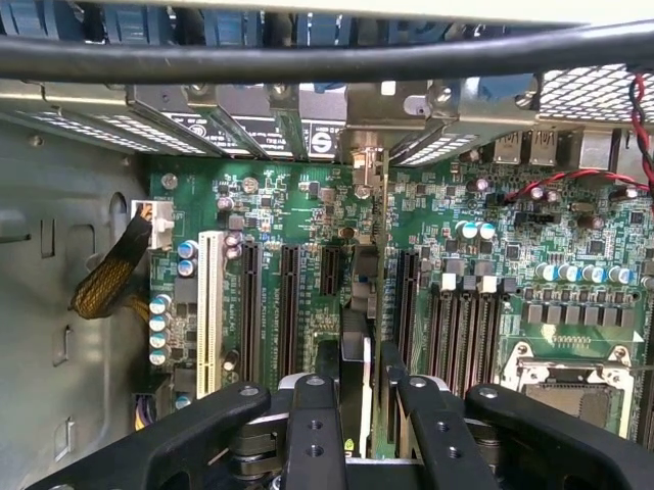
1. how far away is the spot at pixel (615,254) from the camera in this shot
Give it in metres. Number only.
0.216
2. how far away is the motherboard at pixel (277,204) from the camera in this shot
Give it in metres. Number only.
0.211
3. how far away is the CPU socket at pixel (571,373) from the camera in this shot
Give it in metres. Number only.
0.221
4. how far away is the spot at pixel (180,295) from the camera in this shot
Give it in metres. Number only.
0.210
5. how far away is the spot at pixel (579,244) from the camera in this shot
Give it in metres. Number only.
0.215
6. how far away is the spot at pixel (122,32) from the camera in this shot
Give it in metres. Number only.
0.082
